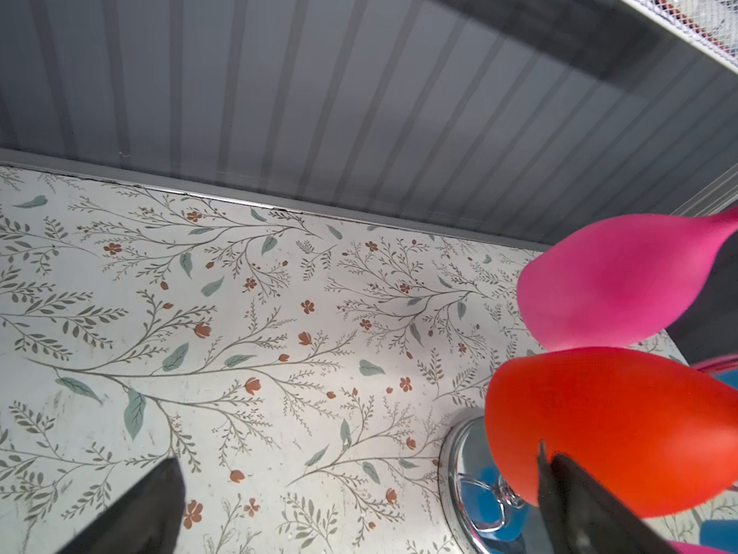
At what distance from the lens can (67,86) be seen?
1.243 feet

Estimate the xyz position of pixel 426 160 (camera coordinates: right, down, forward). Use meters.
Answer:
(0.086, -0.163, 0.543)

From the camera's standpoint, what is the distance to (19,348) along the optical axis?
30.2 centimetres

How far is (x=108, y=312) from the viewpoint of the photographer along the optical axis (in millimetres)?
344

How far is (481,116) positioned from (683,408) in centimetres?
43.0

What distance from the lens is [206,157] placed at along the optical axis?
1.557ft

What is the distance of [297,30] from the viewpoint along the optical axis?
1.239 ft

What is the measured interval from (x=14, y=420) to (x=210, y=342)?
150 mm

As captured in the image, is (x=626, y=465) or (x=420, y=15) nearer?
(x=626, y=465)

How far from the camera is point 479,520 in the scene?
35.6cm

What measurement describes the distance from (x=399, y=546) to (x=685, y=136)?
705mm

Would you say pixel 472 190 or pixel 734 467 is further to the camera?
pixel 472 190

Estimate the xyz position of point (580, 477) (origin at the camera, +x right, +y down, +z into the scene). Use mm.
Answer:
(47, 42, 83)

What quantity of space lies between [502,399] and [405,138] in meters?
0.384

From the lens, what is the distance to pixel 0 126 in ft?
1.308

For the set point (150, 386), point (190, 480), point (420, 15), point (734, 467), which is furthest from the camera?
point (420, 15)

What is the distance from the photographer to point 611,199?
0.694 metres

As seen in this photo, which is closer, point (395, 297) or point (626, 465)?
point (626, 465)

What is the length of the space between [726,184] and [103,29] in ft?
3.268

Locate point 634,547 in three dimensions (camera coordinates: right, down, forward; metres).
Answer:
(0.047, 0.044, 0.066)

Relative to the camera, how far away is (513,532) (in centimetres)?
36.3

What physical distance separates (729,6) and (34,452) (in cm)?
69.4

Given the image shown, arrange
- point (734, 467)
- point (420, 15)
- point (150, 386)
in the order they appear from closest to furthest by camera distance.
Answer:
1. point (734, 467)
2. point (150, 386)
3. point (420, 15)
